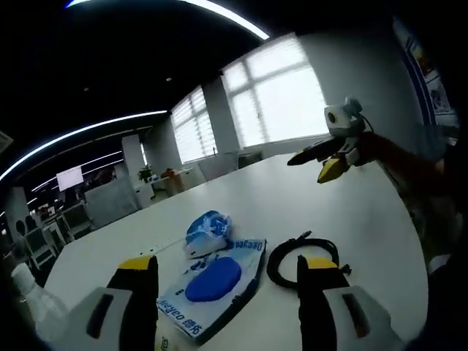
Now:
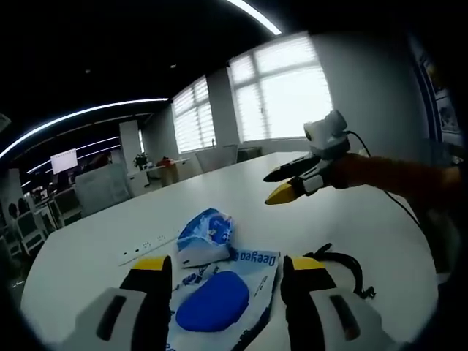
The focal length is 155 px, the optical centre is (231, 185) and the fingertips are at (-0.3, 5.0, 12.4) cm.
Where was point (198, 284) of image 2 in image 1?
[203, 269]
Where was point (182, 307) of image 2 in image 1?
[190, 285]
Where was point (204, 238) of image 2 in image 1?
[206, 233]
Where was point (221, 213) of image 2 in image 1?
[221, 214]
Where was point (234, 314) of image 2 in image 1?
[229, 286]
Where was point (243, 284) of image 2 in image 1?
[237, 265]
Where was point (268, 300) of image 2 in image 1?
[254, 274]
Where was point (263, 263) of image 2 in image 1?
[252, 249]
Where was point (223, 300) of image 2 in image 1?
[221, 277]
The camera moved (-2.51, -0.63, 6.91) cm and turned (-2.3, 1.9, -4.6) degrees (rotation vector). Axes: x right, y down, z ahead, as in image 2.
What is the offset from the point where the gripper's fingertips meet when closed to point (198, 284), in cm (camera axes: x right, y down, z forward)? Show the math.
Match in image 1: (203, 269)
Lens distortion: too large to triangulate
Depth by eye ≈ 19.1 cm
Right of the camera ≈ -4.8 cm
Down from the camera ≈ 14.6 cm
From the fingertips = (right, down, depth) − fingertips = (-4.8, 14.6, 19.1) − (-0.3, 5.0, 12.4) = (-4.5, 9.6, 6.7) cm
Between the fingers? no
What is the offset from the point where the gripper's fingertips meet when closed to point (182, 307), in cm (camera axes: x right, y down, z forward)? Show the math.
Match in image 1: (190, 285)
Lens distortion: too large to triangulate
Depth by eye ≈ 14.7 cm
Right of the camera ≈ -6.3 cm
Down from the camera ≈ 15.7 cm
From the fingertips = (right, down, depth) − fingertips = (-6.3, 15.7, 14.7) − (-0.3, 5.0, 12.4) = (-6.0, 10.7, 2.3) cm
Between the fingers? no
